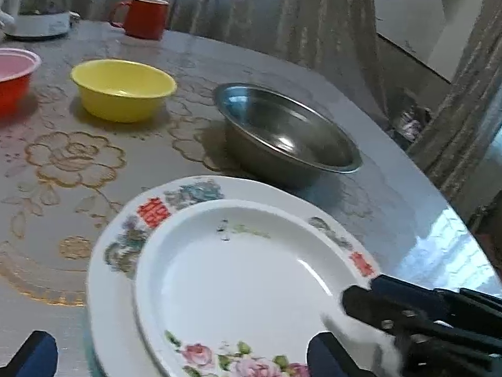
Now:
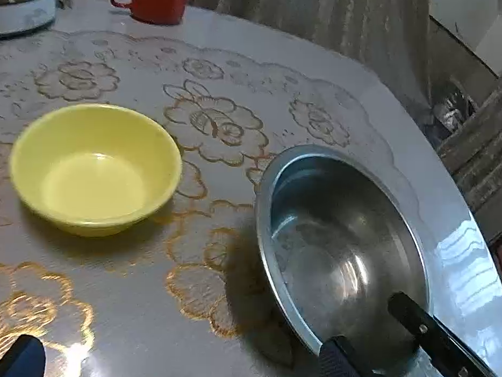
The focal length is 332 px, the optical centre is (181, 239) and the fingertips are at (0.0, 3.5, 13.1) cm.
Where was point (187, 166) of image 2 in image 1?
[176, 102]
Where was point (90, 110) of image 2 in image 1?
[114, 63]
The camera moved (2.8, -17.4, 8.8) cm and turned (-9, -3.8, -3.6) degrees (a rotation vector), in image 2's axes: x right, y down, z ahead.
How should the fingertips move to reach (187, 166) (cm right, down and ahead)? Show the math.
Match in image 1: (176, 102)
Lens distortion: too large to triangulate
Estimated depth ≈ 28.3 cm
Right of the camera = (x - centre x) × depth / focal length = (187 - 181) × 28.3 / 332 = 0.5 cm
Down from the camera = (y - centre y) × depth / focal length = (166 - 239) × 28.3 / 332 = -6.2 cm
Offset = (right, down, depth) - fingertips = (0.5, -6.2, 28.3) - (0.0, 3.5, 13.1) = (0.5, -9.7, 15.2) cm
If I closed now, would that point be between the fingertips? no
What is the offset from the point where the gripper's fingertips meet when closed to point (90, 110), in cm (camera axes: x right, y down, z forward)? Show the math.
Match in image 1: (114, 63)
Lens distortion: too large to triangulate
Estimated depth ≈ 23.6 cm
Right of the camera ≈ -7.1 cm
Down from the camera ≈ -10.0 cm
Offset = (right, down, depth) - fingertips = (-7.1, -10.0, 23.6) - (0.0, 3.5, 13.1) = (-7.1, -13.5, 10.5) cm
If I closed now, would that point be between the fingertips? no
